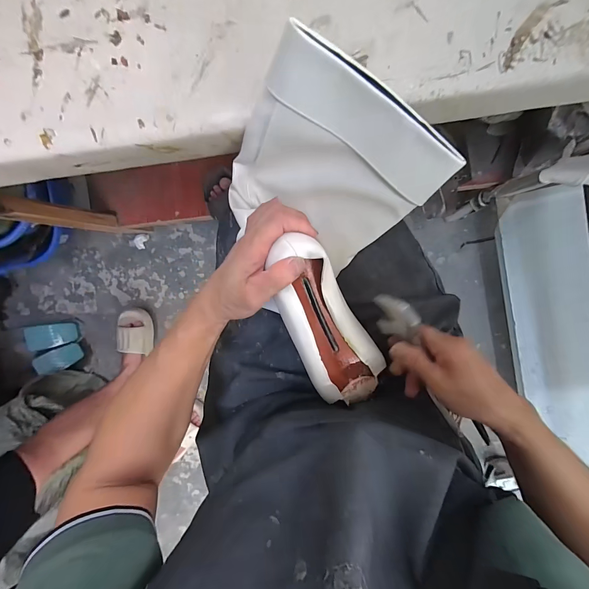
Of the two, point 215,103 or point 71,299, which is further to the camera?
point 71,299

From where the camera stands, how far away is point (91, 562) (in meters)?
0.208

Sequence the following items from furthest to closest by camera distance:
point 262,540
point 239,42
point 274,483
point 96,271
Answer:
1. point 96,271
2. point 239,42
3. point 274,483
4. point 262,540

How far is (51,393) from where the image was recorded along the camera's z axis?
3.357 ft

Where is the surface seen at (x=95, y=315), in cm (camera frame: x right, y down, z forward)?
(-69.8, 7.2, 107.6)

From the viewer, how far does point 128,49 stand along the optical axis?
295 millimetres

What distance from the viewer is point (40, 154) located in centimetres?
31.6

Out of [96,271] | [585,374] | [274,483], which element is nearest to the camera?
[274,483]

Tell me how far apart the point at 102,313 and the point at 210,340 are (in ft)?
3.147

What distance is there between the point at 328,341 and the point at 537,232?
68.4cm

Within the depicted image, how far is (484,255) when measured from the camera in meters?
0.921

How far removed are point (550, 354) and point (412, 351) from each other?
2.370 ft

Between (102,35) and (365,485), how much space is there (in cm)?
45.1

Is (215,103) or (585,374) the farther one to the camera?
(585,374)

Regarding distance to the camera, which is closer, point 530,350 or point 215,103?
point 215,103

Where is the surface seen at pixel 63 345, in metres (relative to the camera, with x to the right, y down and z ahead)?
(-0.787, 0.174, 1.046)

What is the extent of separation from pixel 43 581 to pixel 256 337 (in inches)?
10.49

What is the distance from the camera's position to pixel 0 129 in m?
0.311

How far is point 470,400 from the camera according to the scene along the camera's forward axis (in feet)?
0.917

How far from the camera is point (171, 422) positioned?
12.46 inches

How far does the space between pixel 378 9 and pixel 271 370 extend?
386mm

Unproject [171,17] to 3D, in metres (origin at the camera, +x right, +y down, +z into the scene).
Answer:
(-0.116, -0.261, 0.289)

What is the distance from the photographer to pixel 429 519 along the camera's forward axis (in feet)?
0.689
